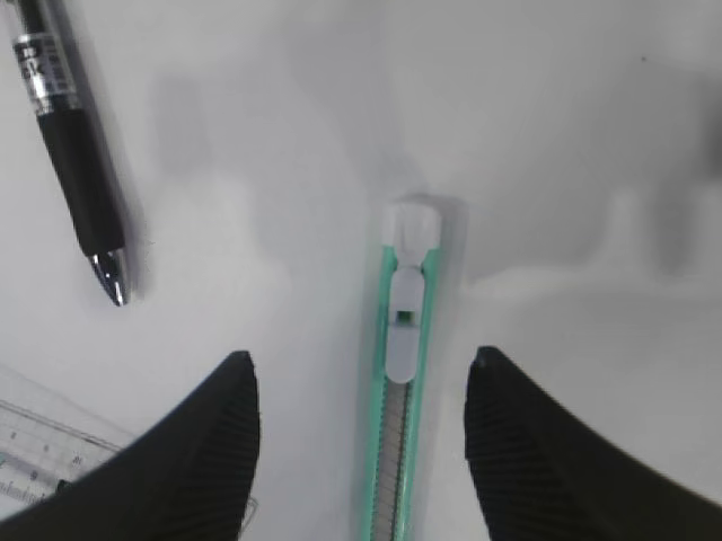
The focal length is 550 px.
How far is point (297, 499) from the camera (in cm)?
17.8
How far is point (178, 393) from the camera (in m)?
0.171
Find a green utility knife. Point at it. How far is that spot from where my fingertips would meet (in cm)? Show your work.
Where the fingertips would meet: pixel (357, 365), depth ≈ 12.1 cm
Green utility knife: pixel (412, 228), depth ≈ 14.6 cm
Ahead = object depth − fingertip depth = 14.6 − 12.1 = 2.5 cm
Right of the fingertips ≈ 1.4 cm
Down from the fingertips ≈ -3.1 cm
Straight-line distance = √(ahead² + right² + down²) = √(2.5² + 1.4² + (-3.1)²) = 4.2 cm
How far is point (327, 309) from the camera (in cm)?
16.4
